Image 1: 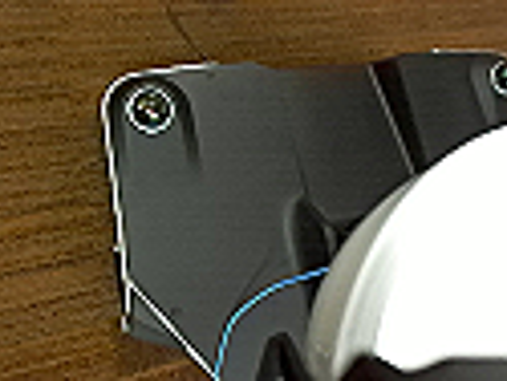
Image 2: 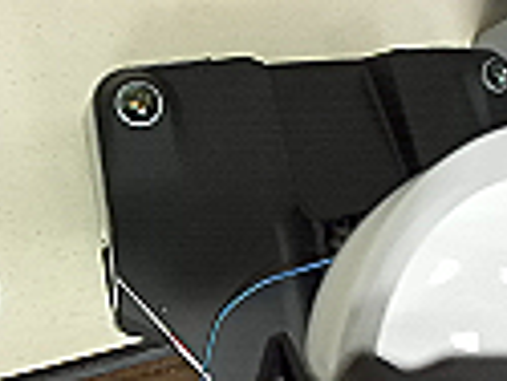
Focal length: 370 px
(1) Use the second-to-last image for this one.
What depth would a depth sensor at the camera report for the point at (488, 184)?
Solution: It's 0.133 m away.
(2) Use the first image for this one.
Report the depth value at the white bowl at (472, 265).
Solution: 0.137 m from the camera.
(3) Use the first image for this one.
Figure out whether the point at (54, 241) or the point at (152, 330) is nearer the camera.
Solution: That would be the point at (152, 330).
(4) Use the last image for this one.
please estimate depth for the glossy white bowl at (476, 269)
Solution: It's about 0.152 m away.
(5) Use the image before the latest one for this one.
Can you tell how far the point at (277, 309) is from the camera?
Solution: It's roughly 0.416 m from the lens.
